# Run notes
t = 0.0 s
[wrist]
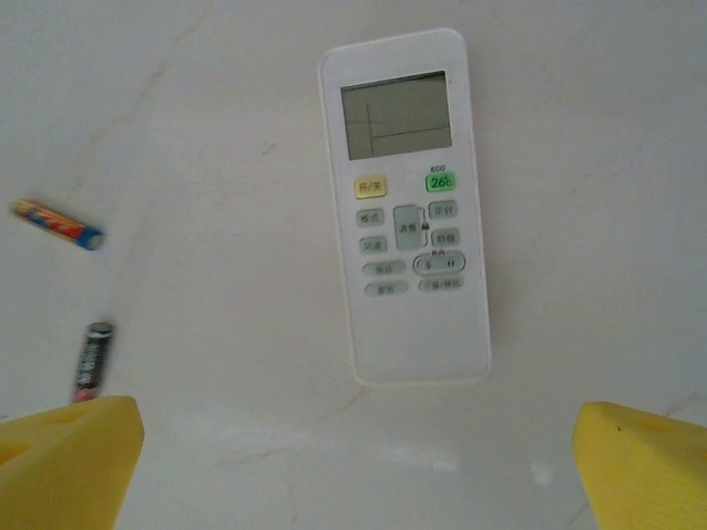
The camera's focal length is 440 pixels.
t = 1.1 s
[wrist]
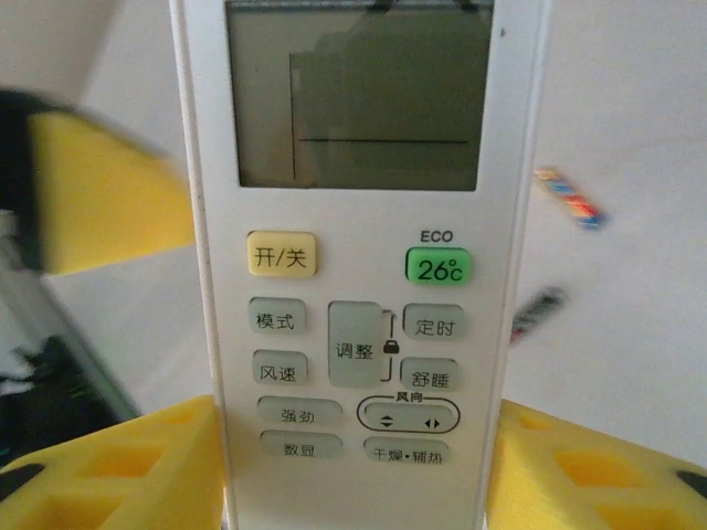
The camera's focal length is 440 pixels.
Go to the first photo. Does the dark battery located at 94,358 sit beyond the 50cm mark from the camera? no
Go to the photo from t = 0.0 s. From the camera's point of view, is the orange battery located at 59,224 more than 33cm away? no
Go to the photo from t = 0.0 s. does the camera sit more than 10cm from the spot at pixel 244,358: yes
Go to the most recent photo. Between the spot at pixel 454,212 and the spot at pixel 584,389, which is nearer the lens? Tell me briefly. The spot at pixel 454,212.
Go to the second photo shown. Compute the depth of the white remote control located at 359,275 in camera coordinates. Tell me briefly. Maybe 7.3cm.
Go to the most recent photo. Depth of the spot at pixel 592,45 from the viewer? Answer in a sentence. It's roughly 24.1cm from the lens.
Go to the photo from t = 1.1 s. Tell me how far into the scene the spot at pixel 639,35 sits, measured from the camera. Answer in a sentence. It's 23.0cm away.
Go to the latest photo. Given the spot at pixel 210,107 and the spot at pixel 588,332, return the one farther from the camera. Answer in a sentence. The spot at pixel 588,332 is farther.
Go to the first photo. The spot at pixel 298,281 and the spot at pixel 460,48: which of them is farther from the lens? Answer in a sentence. The spot at pixel 298,281 is more distant.
